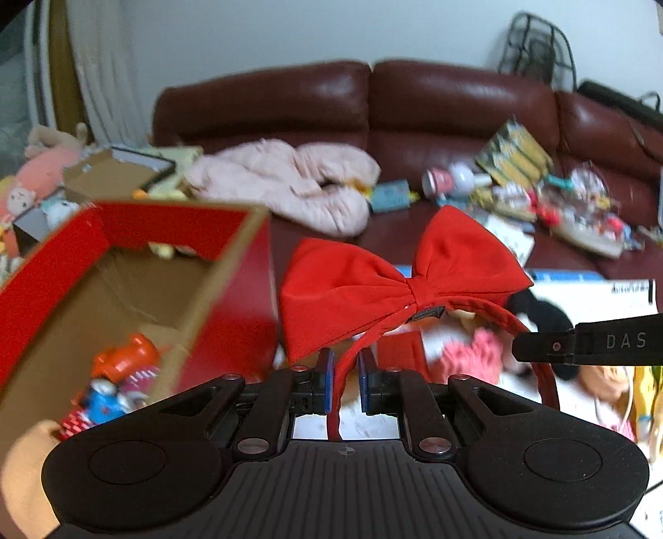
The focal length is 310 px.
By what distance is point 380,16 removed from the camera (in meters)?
0.86

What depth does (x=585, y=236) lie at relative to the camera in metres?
0.64

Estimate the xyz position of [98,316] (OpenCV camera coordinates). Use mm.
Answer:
(-344, 48, 331)

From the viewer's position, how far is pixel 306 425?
0.33m

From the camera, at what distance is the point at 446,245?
192 mm

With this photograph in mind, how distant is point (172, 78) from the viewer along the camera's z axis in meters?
1.07

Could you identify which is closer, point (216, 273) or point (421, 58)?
point (216, 273)

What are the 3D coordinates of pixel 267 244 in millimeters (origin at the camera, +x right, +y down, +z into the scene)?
(-78, -38, 306)

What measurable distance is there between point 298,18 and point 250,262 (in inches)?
48.08

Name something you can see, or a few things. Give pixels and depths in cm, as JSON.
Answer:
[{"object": "headband", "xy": [398, 286], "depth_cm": 17.7}, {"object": "open red box", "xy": [232, 315], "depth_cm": 23.3}]

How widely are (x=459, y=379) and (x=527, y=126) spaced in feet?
3.61

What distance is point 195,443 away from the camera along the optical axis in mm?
57

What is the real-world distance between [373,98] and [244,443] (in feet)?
3.60

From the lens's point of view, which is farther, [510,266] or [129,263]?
[129,263]

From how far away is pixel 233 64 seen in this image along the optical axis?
1.03 meters

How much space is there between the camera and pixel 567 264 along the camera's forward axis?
622 mm

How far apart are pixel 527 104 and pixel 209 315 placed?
1143mm

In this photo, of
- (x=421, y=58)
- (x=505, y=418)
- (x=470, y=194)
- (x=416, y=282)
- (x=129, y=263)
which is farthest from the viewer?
(x=421, y=58)
